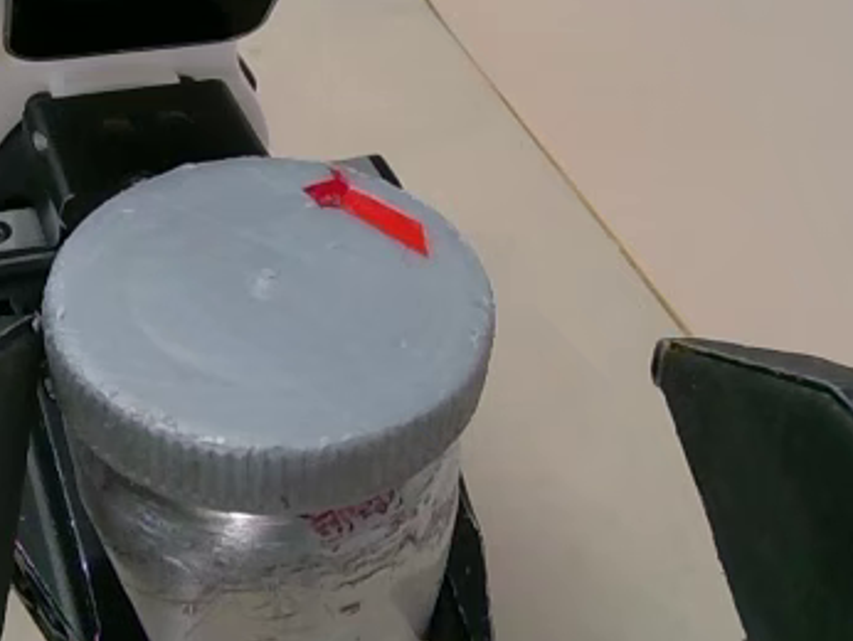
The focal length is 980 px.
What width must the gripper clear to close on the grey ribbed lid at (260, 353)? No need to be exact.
4 centimeters
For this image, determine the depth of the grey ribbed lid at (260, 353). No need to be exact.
9 centimeters
